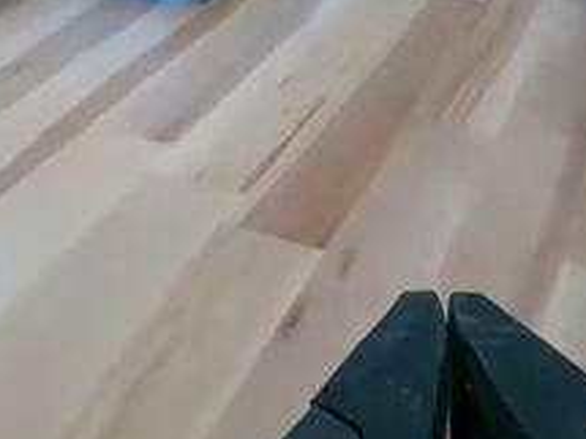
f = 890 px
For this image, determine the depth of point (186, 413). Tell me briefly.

Looking through the camera, point (186, 413) is about 280 mm away.

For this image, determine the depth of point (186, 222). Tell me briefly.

Looking through the camera, point (186, 222) is about 359 mm away.

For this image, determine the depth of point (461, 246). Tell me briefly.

Looking through the camera, point (461, 246) is about 349 mm away.

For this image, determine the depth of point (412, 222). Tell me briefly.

Looking through the camera, point (412, 222) is about 362 mm away.

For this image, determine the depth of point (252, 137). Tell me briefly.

Looking through the camera, point (252, 137) is about 412 mm away.

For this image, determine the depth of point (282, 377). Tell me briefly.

Looking through the camera, point (282, 377) is about 292 mm away.

